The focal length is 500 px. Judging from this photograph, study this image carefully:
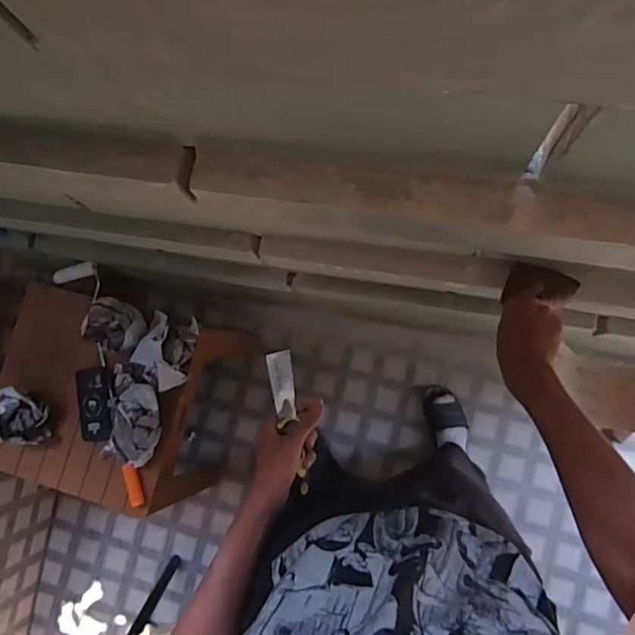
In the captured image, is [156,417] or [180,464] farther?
[180,464]

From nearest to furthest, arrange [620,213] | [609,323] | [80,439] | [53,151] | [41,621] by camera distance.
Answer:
[620,213], [53,151], [609,323], [80,439], [41,621]

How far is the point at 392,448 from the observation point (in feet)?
5.045

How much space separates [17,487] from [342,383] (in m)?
0.981

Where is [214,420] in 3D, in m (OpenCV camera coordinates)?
(-0.333, 0.333, 1.606)

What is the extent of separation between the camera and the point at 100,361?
3.848ft

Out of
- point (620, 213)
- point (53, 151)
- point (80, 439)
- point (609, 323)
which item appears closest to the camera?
point (620, 213)

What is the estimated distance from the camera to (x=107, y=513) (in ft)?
5.188

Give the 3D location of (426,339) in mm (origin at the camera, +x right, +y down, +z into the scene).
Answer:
(343, 70, 1562)

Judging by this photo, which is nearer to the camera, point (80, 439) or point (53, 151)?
point (53, 151)

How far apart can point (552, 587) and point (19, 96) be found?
1.682 metres

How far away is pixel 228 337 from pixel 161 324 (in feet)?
1.734

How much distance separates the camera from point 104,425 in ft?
3.789

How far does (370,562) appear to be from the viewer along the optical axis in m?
0.428

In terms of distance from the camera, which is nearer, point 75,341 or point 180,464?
point 75,341

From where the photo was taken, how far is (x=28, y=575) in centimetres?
151.1

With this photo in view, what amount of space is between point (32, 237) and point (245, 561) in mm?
982

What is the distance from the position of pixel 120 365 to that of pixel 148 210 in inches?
20.07

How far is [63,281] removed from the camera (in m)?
1.235

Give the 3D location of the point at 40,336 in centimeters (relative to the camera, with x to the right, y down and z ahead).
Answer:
(-67.4, 4.5, 121.3)

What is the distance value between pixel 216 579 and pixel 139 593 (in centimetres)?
122.7

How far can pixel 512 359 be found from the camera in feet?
1.969

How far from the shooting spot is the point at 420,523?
1.575ft
